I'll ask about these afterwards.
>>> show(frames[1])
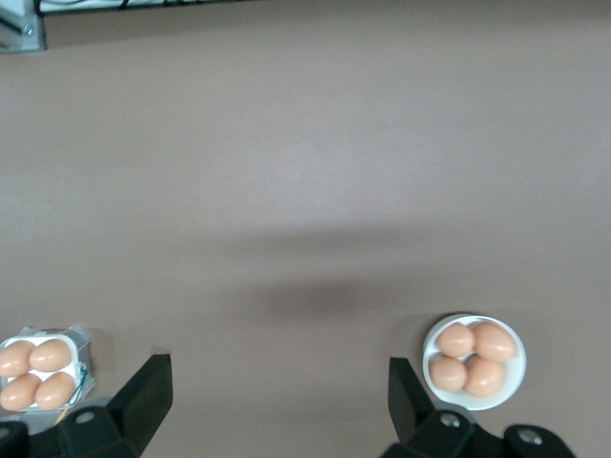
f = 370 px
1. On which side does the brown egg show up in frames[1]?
Right
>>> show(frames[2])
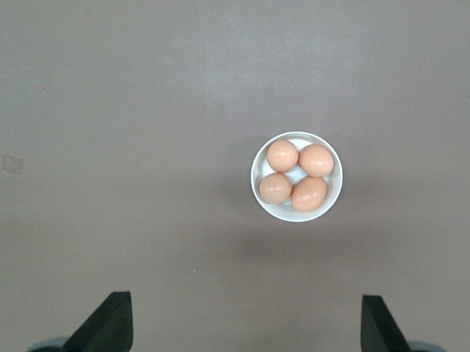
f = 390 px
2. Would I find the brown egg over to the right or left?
Right
